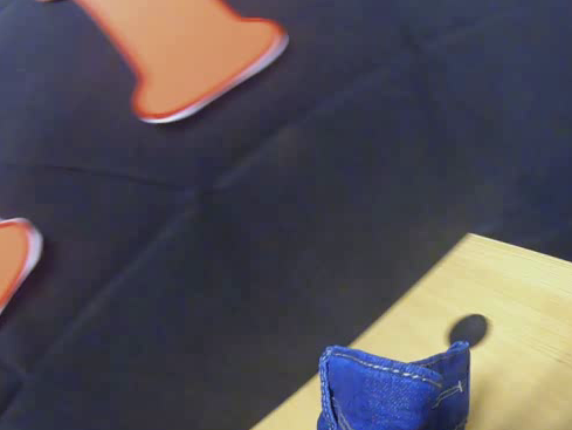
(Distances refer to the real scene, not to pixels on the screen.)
The distance separating point (413,157) and point (218,165) is roughly 23.1 cm.
The distance separating point (528,330) and point (88,101) is roughly 50.6 cm.
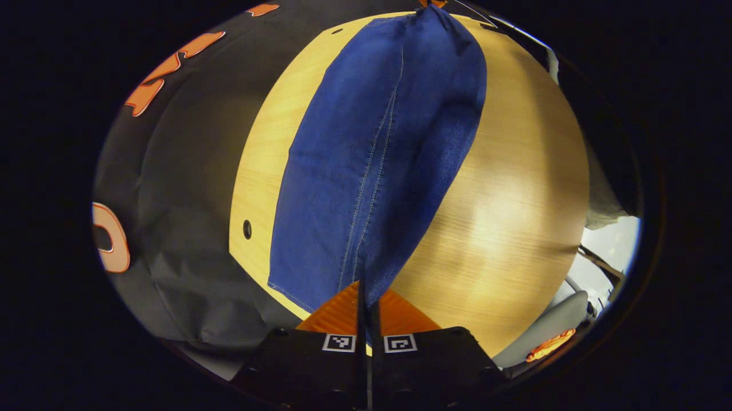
The distance separating point (400,217) and point (400,327) is roughly 14.6 cm.
The distance separating point (322,338) and point (478,328) is roughly 21.7 cm.
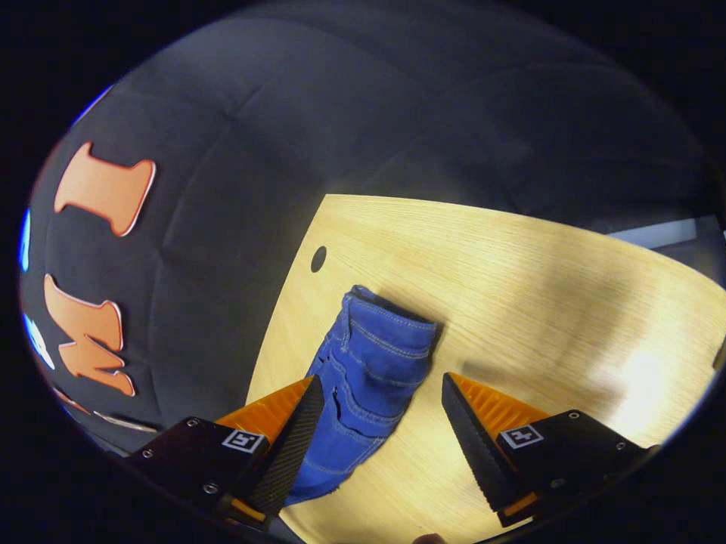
The distance separating point (449,328) and point (577,334) is roughly 10.8 cm.
The distance separating point (223,309) and point (428,397) is roughly 47.7 cm.
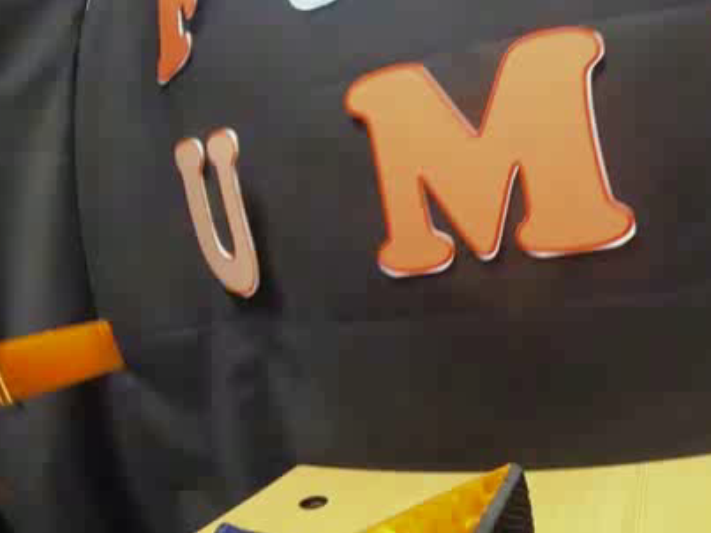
The distance separating point (505,9) and point (180,209) is roughly 67.1 cm.
The distance separating point (196,53) and point (512,182) is roughly 66.6 cm.
